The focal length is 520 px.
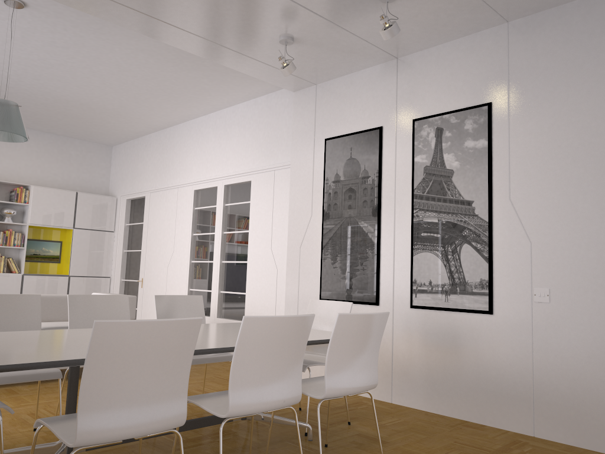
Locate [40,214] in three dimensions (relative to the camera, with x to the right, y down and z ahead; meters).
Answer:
(-4.38, -0.02, 8.75)

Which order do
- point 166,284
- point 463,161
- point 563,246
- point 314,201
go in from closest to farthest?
point 563,246, point 463,161, point 314,201, point 166,284

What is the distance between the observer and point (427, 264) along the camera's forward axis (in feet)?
15.4

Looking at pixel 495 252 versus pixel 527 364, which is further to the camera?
pixel 495 252

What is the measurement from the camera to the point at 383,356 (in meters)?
4.95

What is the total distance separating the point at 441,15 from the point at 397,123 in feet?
3.67

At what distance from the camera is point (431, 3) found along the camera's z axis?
4.18 meters

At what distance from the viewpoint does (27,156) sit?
9.02m

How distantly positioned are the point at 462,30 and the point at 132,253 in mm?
7222

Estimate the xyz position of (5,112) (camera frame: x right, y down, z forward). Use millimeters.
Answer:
(-2553, -889, 4505)

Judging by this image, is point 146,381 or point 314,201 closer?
point 146,381

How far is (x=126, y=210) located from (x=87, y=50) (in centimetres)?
414

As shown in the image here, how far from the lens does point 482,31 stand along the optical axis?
4.59 meters

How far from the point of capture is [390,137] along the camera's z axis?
518cm

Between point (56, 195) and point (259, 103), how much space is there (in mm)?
4271

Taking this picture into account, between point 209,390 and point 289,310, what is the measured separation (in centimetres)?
130

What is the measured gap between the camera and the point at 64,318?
5.25m

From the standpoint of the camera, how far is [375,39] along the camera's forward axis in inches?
191

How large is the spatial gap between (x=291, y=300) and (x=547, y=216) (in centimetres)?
292

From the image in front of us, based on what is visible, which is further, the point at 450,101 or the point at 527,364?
the point at 450,101

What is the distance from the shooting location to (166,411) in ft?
7.15

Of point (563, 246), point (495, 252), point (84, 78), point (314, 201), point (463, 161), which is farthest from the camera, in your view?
point (84, 78)

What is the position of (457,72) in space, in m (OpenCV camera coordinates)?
(1.40, -1.29, 4.72)
